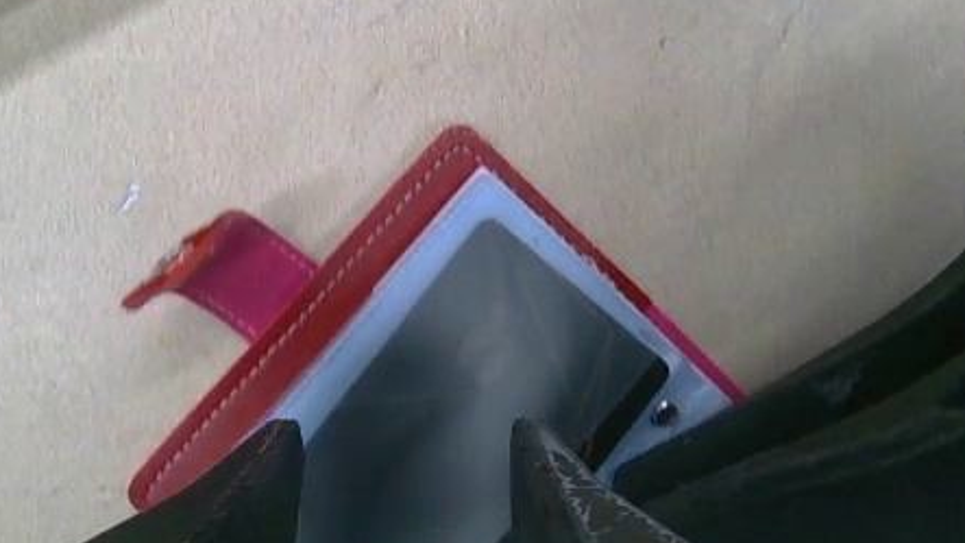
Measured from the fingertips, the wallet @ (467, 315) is 3.5 centimetres away.
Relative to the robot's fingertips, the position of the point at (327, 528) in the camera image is lower.
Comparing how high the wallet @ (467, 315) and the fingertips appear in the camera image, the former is higher.
